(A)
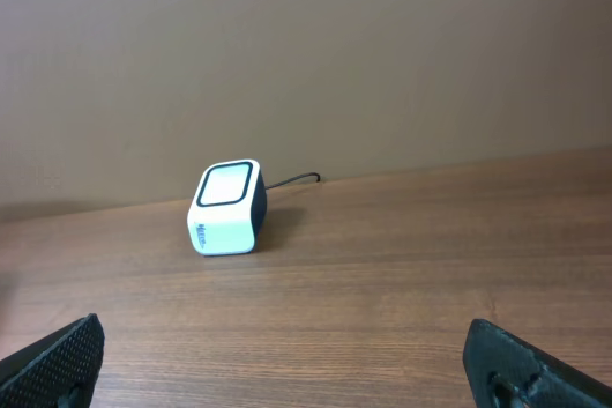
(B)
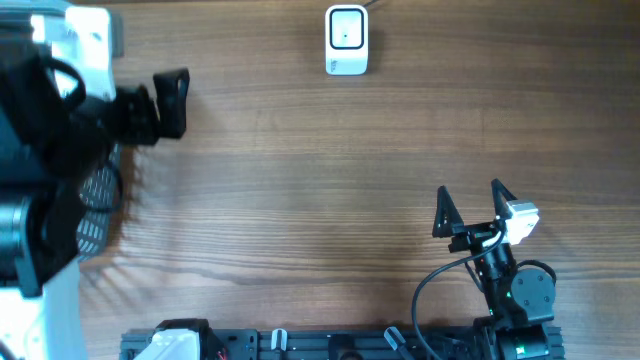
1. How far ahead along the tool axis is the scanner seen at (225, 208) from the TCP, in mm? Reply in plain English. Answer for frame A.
Something like 357 mm.
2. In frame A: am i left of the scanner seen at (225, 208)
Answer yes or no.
No.
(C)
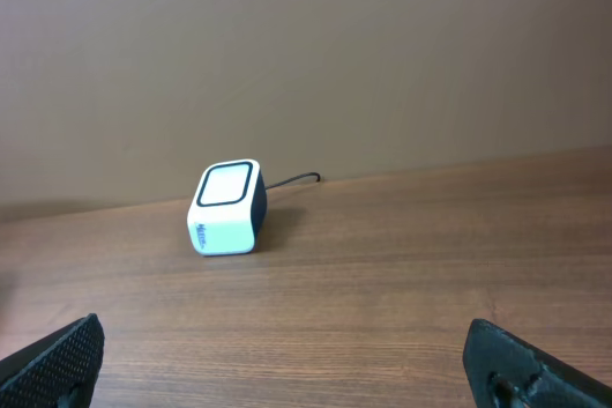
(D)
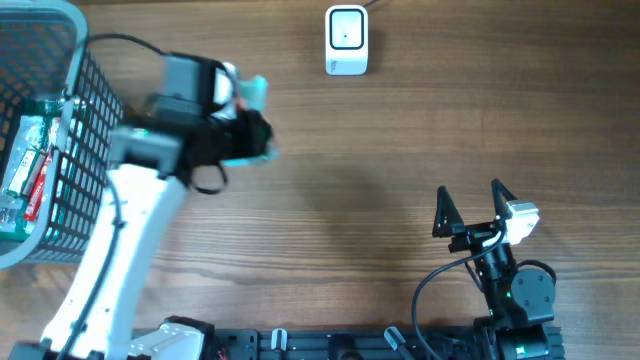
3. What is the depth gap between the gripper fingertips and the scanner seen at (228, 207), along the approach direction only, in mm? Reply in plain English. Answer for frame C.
357 mm more.
